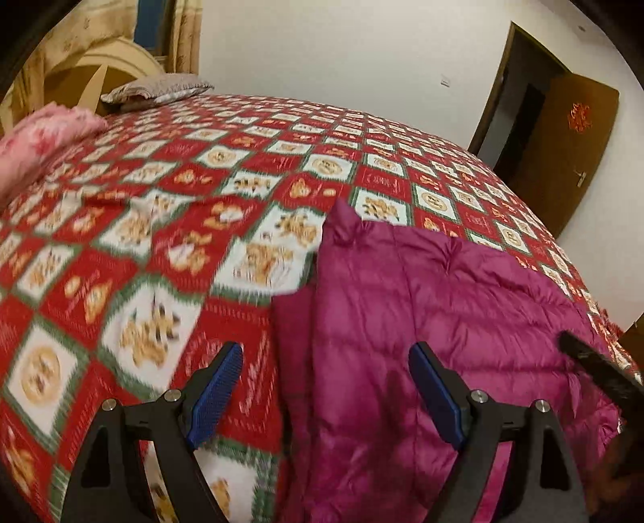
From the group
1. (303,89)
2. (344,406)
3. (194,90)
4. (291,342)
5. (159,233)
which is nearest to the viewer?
(344,406)

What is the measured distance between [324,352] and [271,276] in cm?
9.3

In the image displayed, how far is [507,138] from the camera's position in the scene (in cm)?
193.7

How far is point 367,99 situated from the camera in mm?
1363

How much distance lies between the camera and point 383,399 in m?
0.116

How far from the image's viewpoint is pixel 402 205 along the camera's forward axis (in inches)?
13.35

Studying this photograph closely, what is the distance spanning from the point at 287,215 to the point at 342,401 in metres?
0.207

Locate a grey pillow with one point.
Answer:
(157, 89)

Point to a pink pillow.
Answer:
(44,137)

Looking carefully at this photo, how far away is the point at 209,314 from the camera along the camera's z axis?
6.35 inches

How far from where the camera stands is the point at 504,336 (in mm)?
151

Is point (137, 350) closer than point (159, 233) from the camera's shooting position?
Yes

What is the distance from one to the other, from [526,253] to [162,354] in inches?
20.96

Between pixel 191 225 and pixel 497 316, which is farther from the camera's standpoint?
pixel 191 225

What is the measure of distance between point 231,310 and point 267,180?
21.5 centimetres

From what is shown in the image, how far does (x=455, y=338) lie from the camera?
149 mm

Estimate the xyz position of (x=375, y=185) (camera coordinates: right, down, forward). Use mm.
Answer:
(80, -144, 368)

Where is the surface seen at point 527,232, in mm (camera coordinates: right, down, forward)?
(463, -103, 420)

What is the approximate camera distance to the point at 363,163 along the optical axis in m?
0.425
